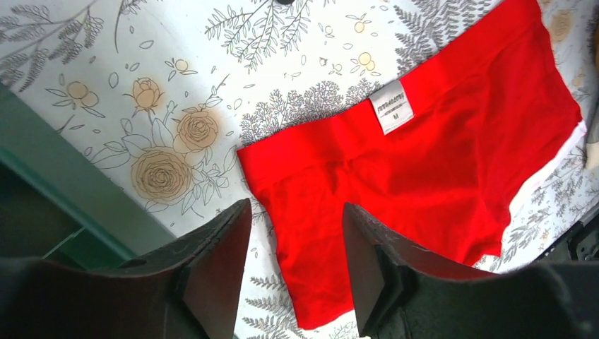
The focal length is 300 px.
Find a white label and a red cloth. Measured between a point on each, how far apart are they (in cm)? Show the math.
White label: at (393, 111), depth ≈ 25.5 cm
Red cloth: at (435, 176), depth ≈ 26.4 cm
Difference across the image ≈ 6.7 cm
Depth difference = 26.4 − 25.5 = 0.9 cm
Distance = √(difference across the image² + depth difference²) = √(6.7² + 0.9²) = 6.8 cm
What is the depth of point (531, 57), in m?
0.30
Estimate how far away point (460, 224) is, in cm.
27.0
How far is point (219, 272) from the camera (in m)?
0.09
